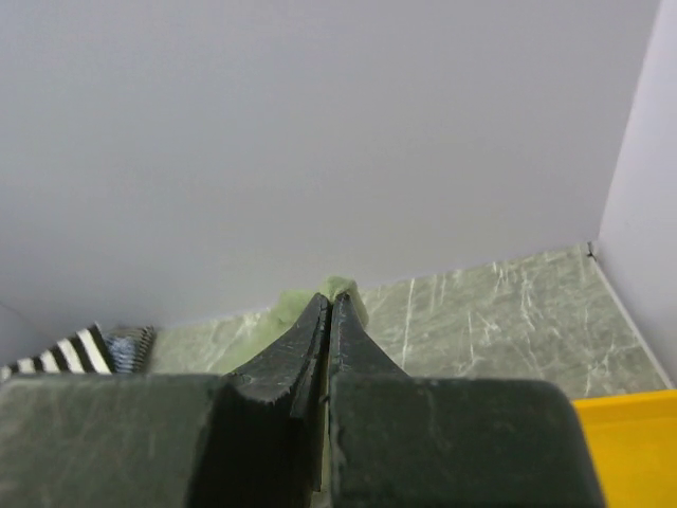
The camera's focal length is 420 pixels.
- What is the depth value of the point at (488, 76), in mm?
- 555 millimetres
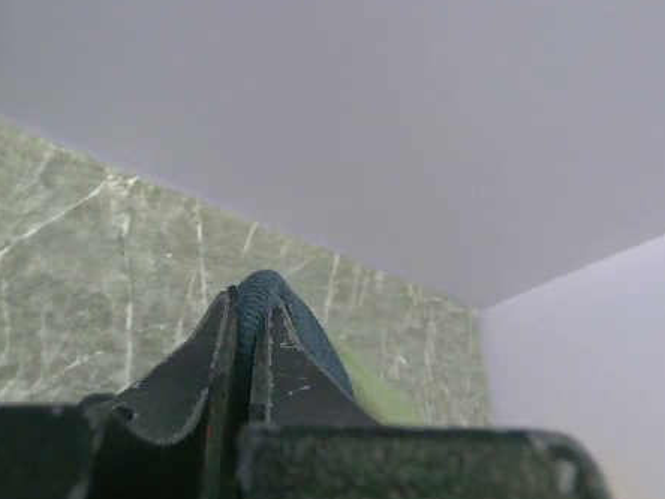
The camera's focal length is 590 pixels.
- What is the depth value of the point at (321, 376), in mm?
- 93 millimetres
